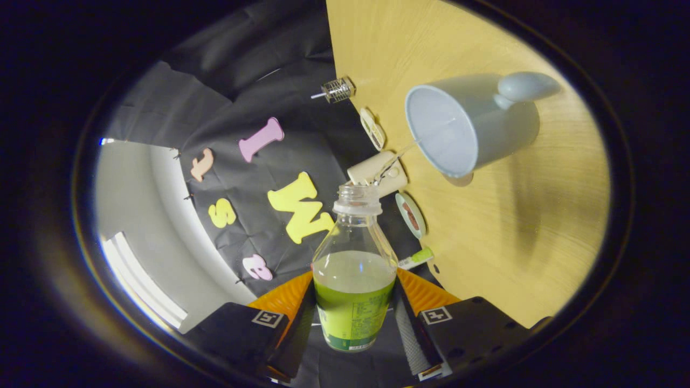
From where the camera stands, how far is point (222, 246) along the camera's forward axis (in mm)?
842

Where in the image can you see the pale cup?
[474, 126]

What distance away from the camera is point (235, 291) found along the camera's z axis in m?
0.960

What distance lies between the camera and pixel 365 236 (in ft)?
0.338

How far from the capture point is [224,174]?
72.6cm

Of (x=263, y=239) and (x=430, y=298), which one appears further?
(x=263, y=239)

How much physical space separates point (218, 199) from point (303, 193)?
52.9 centimetres

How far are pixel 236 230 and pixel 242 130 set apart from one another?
0.624 metres

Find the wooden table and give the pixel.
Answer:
(539,226)

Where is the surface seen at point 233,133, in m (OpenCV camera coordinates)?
(-0.624, -0.392, 0.707)

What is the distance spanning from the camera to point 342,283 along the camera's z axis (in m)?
0.092

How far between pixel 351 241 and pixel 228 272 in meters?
1.344

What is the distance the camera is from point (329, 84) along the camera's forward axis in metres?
0.438

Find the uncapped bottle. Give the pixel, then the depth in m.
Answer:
(354, 269), 0.095 m

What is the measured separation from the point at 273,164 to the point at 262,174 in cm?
8.1

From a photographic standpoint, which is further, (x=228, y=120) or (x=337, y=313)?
(x=228, y=120)

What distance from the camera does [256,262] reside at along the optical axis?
848mm

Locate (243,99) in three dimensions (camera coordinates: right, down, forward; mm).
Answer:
(-594, -626, 675)

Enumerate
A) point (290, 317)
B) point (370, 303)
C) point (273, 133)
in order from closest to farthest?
point (290, 317) → point (370, 303) → point (273, 133)

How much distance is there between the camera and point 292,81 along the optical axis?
2.130ft
